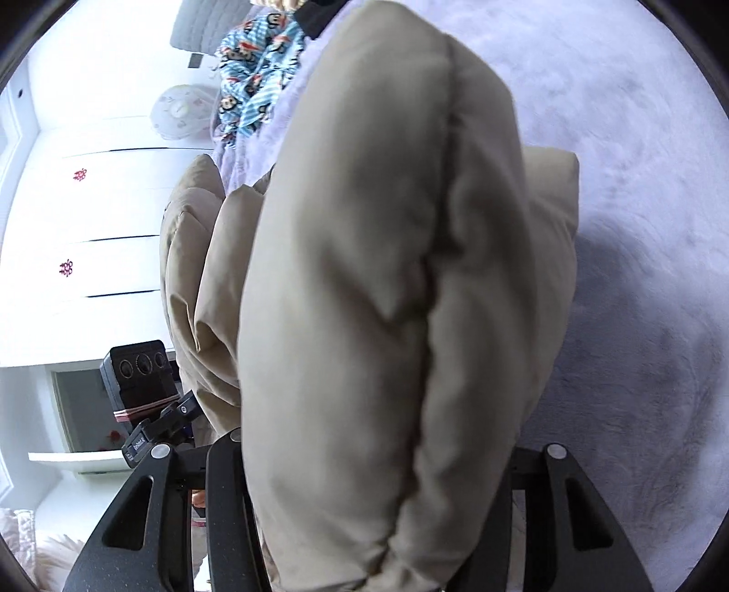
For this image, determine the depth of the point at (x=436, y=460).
5.0 centimeters.

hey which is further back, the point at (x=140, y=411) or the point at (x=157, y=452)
The point at (x=140, y=411).

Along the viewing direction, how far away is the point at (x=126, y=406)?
17.2 centimeters.

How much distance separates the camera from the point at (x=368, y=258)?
4.8 centimeters.

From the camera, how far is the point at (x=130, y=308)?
131.9 centimeters.

